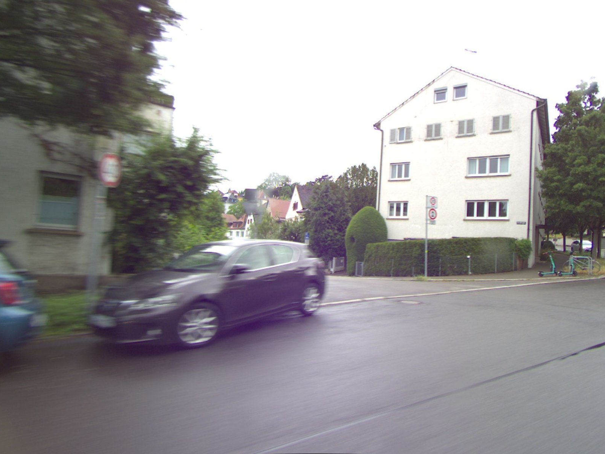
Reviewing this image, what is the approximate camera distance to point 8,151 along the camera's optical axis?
9.27m

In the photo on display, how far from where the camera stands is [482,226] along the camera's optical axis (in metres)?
25.3

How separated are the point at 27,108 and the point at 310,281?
18.7 feet

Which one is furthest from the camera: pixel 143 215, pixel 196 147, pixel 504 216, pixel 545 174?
pixel 504 216

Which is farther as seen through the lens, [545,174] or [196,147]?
[545,174]

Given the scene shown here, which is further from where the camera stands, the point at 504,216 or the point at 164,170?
the point at 504,216

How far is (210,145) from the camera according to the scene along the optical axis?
10.4 metres

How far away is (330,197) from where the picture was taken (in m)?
35.4

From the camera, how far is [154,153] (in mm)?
11277

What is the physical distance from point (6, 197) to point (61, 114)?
4412mm

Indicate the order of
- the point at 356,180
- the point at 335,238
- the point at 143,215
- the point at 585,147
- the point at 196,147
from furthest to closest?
1. the point at 356,180
2. the point at 335,238
3. the point at 585,147
4. the point at 196,147
5. the point at 143,215

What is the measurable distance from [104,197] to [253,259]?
5758 mm

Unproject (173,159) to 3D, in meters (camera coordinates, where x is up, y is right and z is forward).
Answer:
(1.84, -3.67, 10.80)

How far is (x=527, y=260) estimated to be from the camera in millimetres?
23598

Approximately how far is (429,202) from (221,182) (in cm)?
1252

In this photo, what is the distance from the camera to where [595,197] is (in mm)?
19896

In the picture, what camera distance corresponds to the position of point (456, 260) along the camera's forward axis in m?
20.5

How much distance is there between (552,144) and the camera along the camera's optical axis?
71.9 feet

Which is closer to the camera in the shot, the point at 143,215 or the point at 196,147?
the point at 143,215

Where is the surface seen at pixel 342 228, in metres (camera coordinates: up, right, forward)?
(-0.14, 3.74, 34.13)

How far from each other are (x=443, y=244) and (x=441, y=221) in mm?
6551

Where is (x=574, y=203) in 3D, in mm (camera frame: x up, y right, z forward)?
(1414, 17214, 22818)

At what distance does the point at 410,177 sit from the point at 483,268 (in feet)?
33.3
